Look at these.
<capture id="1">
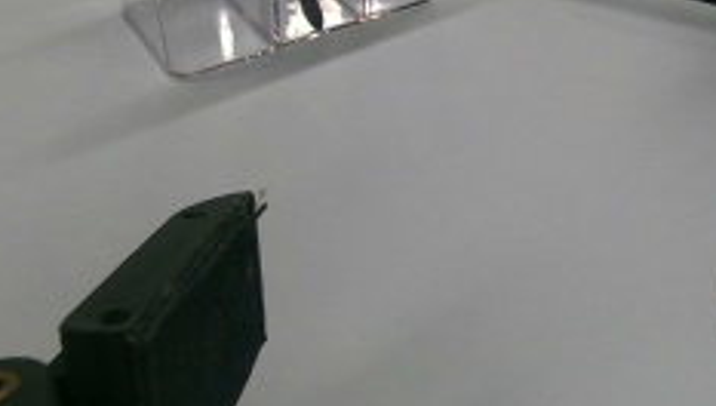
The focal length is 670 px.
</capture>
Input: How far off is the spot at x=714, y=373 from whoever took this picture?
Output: 0.185 m
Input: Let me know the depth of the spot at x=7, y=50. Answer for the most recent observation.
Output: 0.271 m
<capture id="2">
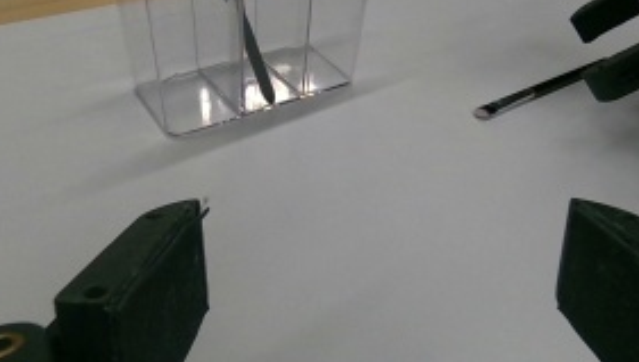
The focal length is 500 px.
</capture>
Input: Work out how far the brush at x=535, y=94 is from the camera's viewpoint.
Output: 0.335 m
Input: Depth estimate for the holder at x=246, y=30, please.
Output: 0.251 m
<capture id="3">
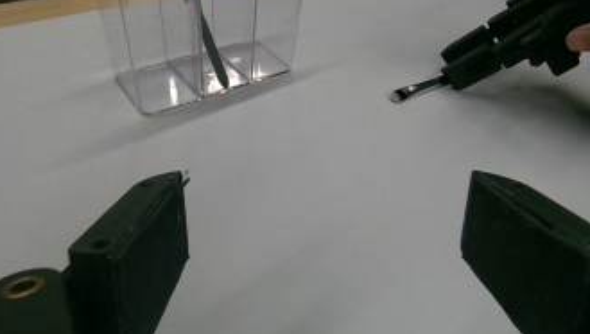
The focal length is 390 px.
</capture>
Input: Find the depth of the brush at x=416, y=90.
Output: 0.319 m
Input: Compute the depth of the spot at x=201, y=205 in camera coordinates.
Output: 0.213 m
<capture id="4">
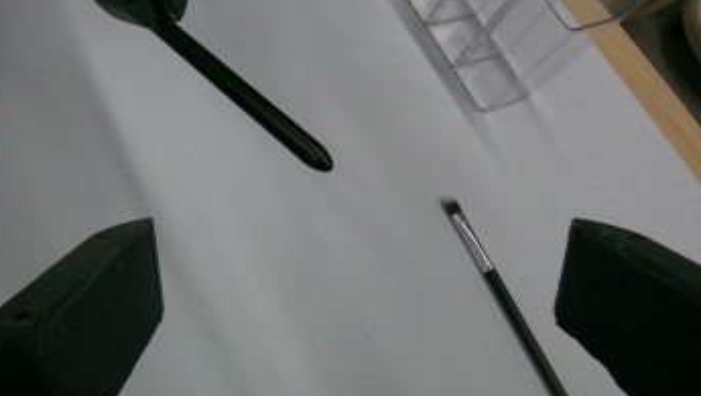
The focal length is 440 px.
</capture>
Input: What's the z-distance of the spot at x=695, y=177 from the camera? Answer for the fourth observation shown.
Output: 0.426 m
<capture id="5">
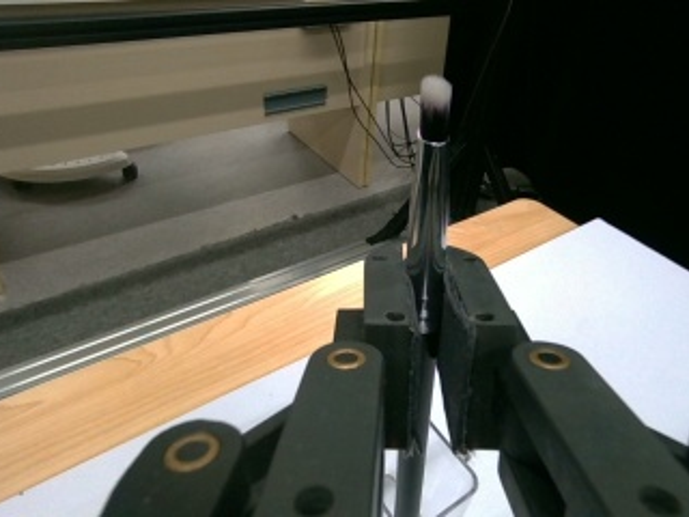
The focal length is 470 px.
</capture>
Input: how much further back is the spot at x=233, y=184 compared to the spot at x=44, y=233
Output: 0.274 m
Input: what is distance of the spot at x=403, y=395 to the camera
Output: 0.081 m
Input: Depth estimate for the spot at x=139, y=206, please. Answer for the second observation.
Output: 0.233 m
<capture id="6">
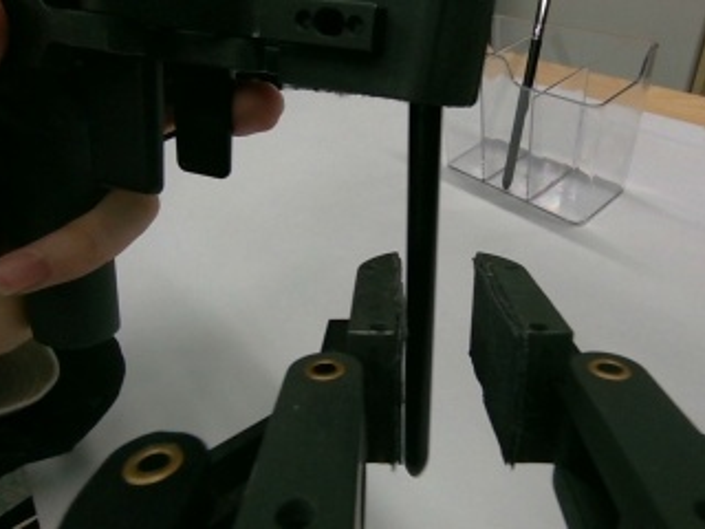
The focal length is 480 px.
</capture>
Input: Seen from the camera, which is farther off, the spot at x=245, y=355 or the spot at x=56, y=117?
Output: The spot at x=245, y=355
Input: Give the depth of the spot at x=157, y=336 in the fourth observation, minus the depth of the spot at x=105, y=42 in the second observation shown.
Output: -0.135 m
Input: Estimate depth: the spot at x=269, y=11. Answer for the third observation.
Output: 0.264 m
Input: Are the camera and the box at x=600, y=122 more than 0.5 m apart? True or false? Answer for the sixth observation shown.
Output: False
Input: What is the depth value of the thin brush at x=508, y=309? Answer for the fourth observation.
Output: 0.273 m
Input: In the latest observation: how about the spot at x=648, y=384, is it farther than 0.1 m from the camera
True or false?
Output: False
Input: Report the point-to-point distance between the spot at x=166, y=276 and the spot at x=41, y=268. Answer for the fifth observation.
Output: 0.351 m
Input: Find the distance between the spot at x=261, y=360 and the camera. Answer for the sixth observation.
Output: 0.279 m
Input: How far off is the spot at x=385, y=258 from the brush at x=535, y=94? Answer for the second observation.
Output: 0.187 m
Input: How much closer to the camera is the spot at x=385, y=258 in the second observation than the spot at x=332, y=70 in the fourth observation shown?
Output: 0.081 m
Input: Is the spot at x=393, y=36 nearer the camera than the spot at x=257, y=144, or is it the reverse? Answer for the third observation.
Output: The spot at x=257, y=144
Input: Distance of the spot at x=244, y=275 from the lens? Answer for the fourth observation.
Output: 0.228 m
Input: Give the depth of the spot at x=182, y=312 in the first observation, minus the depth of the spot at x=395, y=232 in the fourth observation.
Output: -0.197 m
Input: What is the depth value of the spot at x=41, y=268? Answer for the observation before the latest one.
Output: 1.367 m
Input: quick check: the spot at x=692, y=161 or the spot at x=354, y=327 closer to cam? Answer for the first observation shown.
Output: The spot at x=354, y=327
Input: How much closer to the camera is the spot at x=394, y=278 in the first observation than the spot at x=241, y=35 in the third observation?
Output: 0.056 m
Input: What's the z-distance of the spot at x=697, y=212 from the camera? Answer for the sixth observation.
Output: 0.295 m
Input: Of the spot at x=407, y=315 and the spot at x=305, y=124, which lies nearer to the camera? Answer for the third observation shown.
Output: The spot at x=407, y=315
